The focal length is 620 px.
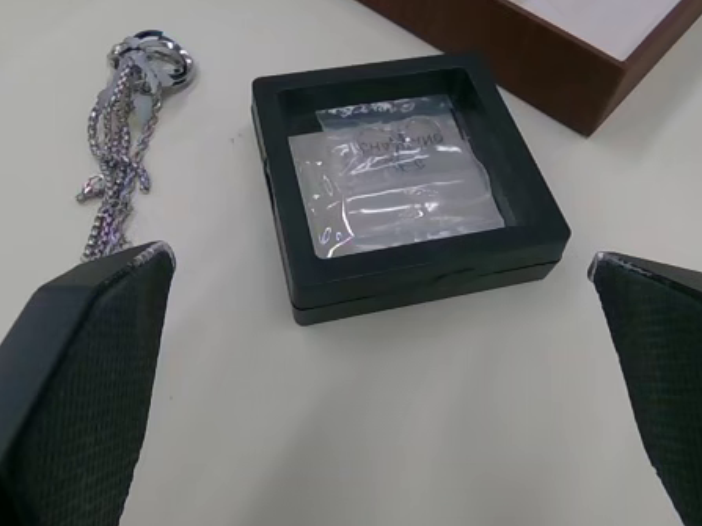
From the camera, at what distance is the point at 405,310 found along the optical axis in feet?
0.522

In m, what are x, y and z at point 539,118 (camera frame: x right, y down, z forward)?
(0.061, -0.047, 0.196)

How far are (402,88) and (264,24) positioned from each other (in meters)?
0.063

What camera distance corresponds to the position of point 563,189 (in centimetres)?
18.2

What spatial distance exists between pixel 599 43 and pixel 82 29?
18.2cm

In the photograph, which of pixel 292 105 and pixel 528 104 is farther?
pixel 528 104

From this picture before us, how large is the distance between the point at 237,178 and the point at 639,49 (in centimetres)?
12.4

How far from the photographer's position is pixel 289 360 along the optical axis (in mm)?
150

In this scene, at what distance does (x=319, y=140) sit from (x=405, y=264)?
0.050m

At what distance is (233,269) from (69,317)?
0.092 metres

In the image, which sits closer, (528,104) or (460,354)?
(460,354)

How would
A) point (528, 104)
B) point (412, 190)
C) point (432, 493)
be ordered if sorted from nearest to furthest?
point (432, 493)
point (412, 190)
point (528, 104)

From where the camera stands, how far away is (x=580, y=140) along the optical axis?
19.1cm

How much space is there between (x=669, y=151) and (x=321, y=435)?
0.138m

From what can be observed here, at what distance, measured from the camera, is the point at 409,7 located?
0.205 metres

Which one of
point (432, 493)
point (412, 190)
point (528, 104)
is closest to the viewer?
point (432, 493)

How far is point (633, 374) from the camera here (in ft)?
0.310

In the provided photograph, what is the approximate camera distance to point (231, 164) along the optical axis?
0.179 metres

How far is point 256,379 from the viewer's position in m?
0.147

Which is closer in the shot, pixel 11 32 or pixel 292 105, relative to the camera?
pixel 292 105

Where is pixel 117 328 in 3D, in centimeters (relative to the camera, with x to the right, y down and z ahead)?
(-3.0, 0.8, 7.8)

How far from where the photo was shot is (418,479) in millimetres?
138

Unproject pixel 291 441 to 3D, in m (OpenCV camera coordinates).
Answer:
(-0.014, 0.040, 0.140)
